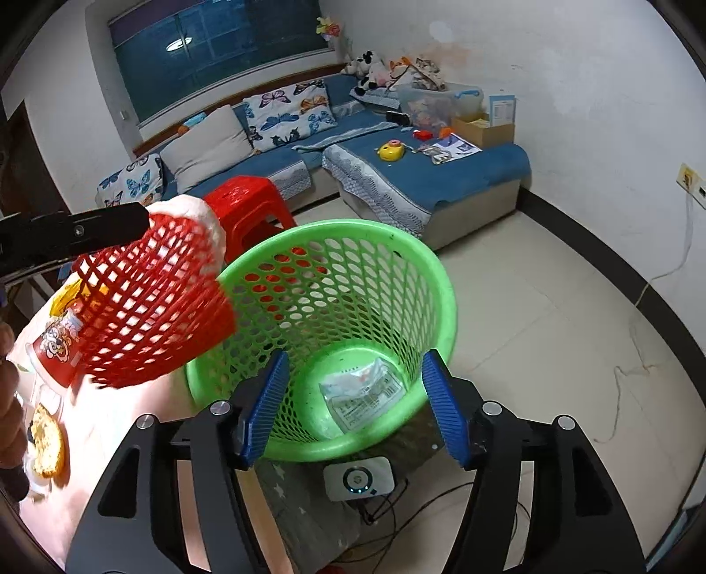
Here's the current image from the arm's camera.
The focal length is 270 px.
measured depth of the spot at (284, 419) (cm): 33.3
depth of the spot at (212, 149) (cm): 149.7
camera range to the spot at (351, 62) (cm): 161.0
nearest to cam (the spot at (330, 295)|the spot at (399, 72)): spot at (330, 295)
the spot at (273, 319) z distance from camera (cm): 37.1
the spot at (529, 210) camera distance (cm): 118.6
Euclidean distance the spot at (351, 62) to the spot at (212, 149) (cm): 125.3
